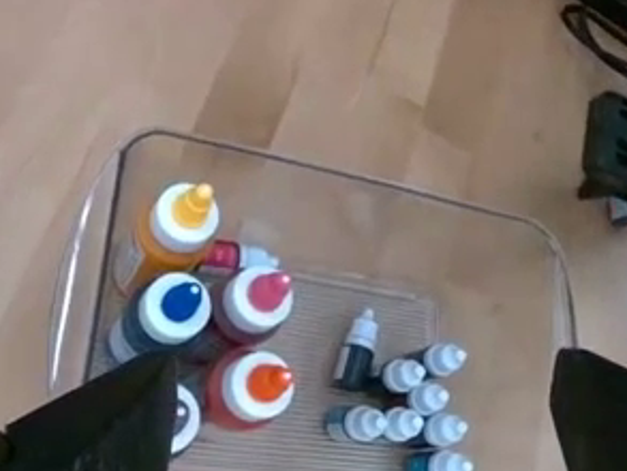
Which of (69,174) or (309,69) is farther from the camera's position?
(309,69)

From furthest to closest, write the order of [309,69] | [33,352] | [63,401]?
[309,69], [33,352], [63,401]

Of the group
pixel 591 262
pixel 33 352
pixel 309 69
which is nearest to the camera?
pixel 33 352

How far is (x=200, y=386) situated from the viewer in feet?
1.00

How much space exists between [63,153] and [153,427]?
1.064 feet

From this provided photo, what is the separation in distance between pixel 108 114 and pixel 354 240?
6.66 inches

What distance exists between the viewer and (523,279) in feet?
1.63

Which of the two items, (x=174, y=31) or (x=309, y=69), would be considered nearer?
(x=174, y=31)

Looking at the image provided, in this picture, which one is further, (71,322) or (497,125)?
(497,125)

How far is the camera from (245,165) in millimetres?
430

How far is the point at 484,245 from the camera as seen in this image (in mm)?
491

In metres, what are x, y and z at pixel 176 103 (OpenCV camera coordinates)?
(-0.084, -0.080, 0.424)

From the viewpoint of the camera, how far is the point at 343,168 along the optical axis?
18.13 inches

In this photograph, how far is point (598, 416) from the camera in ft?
0.29

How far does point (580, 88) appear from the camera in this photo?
58.7cm

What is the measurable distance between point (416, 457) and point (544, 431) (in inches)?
4.40

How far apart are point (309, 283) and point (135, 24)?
0.632 ft

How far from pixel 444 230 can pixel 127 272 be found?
0.23 m

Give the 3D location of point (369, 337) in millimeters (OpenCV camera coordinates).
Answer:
(33, 61, 412)

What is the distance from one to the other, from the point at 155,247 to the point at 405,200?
0.21 m

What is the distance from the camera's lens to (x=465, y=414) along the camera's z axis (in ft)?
1.45

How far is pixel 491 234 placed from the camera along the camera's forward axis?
0.50m

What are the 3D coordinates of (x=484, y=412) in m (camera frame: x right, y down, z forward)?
(0.110, 0.114, 0.448)
